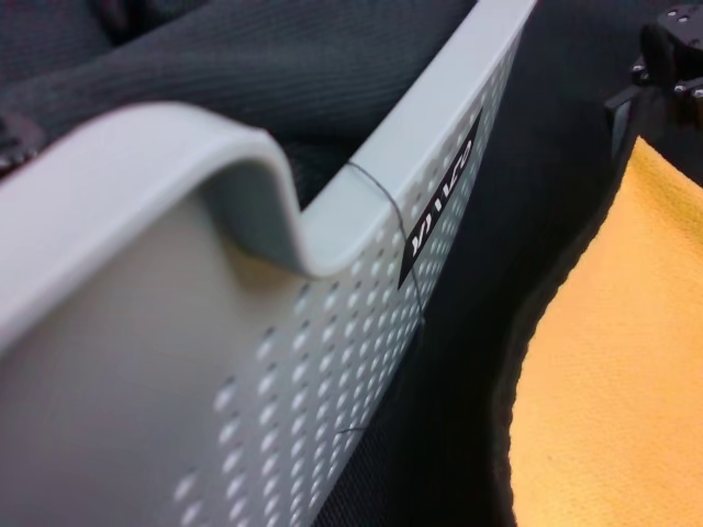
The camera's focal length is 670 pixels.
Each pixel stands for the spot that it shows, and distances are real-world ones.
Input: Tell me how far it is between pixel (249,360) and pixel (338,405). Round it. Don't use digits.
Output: Eight centimetres
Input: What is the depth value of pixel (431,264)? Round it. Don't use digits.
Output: Twenty-two centimetres
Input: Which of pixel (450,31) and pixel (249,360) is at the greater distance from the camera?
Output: Pixel (450,31)
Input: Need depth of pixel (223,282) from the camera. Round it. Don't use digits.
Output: Eight centimetres
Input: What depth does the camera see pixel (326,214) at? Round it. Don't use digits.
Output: Ten centimetres
